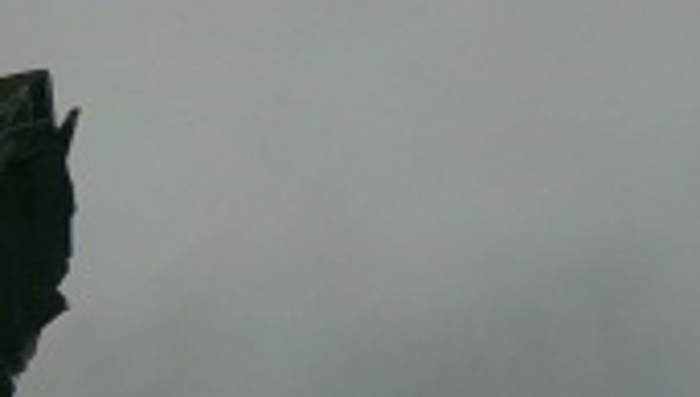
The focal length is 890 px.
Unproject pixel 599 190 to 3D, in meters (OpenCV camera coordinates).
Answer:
(0.057, -0.002, 0.205)

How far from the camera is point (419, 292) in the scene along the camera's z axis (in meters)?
0.19

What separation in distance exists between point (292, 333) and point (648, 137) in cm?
9.8

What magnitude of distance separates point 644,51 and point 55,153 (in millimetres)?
178

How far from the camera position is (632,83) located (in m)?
0.22

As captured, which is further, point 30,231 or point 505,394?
point 505,394

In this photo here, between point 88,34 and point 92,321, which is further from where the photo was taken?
point 88,34

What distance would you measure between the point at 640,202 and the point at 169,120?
11.3 centimetres

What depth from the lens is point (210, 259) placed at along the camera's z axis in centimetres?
19.6

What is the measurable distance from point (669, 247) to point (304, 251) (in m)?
0.08

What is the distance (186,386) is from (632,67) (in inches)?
5.31

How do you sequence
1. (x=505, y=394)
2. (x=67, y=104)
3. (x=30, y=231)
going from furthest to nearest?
(x=67, y=104), (x=505, y=394), (x=30, y=231)

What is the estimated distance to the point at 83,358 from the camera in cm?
18.2

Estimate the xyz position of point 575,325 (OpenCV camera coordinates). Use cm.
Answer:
(4.6, 2.5, 18.5)

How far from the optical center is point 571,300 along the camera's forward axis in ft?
0.62

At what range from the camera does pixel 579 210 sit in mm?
201

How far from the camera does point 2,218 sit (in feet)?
0.27

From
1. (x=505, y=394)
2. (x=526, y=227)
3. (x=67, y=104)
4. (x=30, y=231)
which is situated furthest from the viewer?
(x=67, y=104)

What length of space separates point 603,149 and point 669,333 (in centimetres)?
4.8

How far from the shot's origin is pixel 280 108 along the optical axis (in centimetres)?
22.0

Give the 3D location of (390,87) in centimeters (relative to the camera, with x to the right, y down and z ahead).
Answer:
(1.0, -2.8, 22.4)

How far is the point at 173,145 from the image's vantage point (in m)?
0.21
